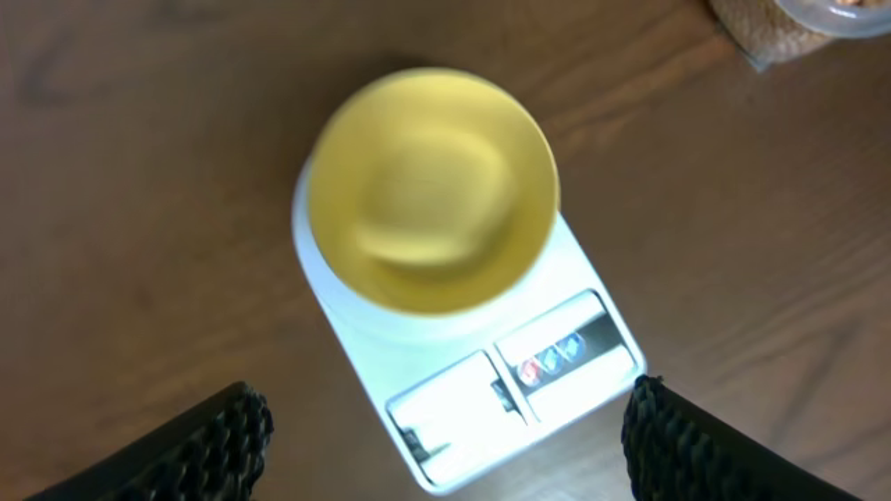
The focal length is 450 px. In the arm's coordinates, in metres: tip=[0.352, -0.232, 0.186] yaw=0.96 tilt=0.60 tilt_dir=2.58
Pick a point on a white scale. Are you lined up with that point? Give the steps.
White scale: at (481, 377)
Spot straight below the gripper: (457, 351)
Gap right in the picture ≈ 0.014 m
Gap up in the picture ≈ -0.015 m
Picture right, in the arm's axes = (cos(yaw), sin(yaw)) = (cos(0.96), sin(0.96)) = (0.574, 0.819)
Picture up, in the arm's axes = (-sin(yaw), cos(yaw)) = (-0.819, 0.574)
Move = gap right × picture right + gap up × picture up = 0.014 × (0.574, 0.819) + (-0.015) × (-0.819, 0.574) = (0.020, 0.003) m
Goal = tip + move = (0.352, -0.232) + (0.020, 0.003) = (0.372, -0.229) m
Length of the move = √(0.020² + 0.003²) = 0.02022 m
Lined up (within 0.02 m)? 0.02022 ≥ 0.02, so no
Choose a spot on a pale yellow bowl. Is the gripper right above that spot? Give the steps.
Pale yellow bowl: at (435, 185)
Spot straight below the gripper: (457, 351)
Gap right in the picture ≈ -0.013 m
Gap up in the picture ≈ 0.091 m
Picture right, in the arm's axes = (cos(yaw), sin(yaw)) = (cos(0.96), sin(0.96)) = (0.574, 0.819)
Picture up, in the arm's axes = (-sin(yaw), cos(yaw)) = (-0.819, 0.574)
Move = gap right × picture right + gap up × picture up = -0.013 × (0.574, 0.819) + 0.091 × (-0.819, 0.574) = (-0.082, 0.042) m
Goal = tip + move = (0.352, -0.232) + (-0.082, 0.042) = (0.270, -0.190) m
Length of the move = √((-0.082)² + 0.042²) = 0.092 m
Lined up (within 0.02 m)? 0.092 ≥ 0.02, so no
